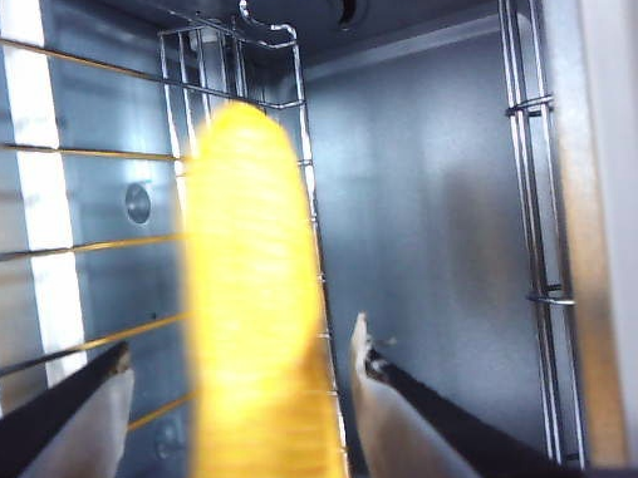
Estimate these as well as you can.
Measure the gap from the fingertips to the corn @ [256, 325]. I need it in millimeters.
34
